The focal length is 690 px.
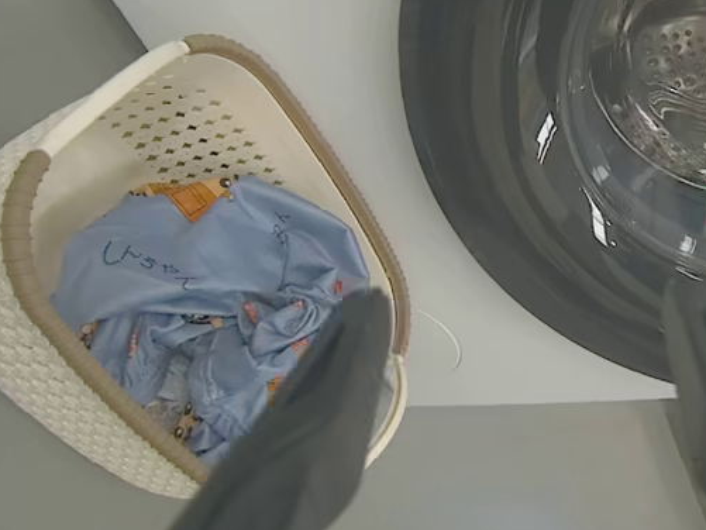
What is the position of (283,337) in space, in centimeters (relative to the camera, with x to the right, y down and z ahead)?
(-4.0, 4.4, 46.1)

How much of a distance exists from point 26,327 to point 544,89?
0.297m

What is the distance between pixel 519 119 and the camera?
16.41 inches

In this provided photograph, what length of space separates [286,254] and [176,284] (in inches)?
2.75

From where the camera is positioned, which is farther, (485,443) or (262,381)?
(485,443)

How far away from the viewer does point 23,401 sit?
43.0 cm

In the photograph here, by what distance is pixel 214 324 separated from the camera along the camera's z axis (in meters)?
0.470

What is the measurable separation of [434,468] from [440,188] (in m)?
0.466

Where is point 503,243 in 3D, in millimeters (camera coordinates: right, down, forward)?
(102, -13, 476)

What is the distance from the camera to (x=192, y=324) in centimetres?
47.0

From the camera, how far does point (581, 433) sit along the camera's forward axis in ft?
4.039

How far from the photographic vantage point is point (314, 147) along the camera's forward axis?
1.656 feet

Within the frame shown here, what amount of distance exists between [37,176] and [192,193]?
0.148 meters

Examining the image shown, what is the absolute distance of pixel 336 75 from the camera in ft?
1.546

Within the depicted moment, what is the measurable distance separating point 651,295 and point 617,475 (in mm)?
1009

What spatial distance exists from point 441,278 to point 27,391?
288mm

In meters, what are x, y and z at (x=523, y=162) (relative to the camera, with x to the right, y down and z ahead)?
(0.107, -0.064, 0.435)

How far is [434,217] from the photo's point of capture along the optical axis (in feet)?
1.751

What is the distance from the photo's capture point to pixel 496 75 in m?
0.398

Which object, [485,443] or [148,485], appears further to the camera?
[485,443]
